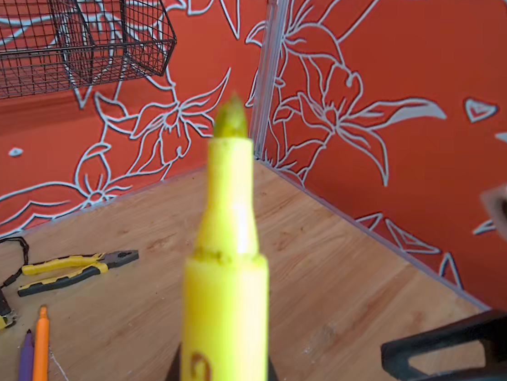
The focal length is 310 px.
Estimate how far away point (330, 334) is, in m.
0.440
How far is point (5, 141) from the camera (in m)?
0.502
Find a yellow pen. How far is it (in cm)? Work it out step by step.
Pixel: (224, 320)
Edges: (183, 280), (269, 282)
Apparent size = √((269 − 183)² + (282 − 280)²) = 86 px
True size ≈ 1.5 cm
Depth = focal length × true size ÷ apparent size = 310 × 1.5 ÷ 86 = 5.4 cm
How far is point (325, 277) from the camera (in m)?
0.522
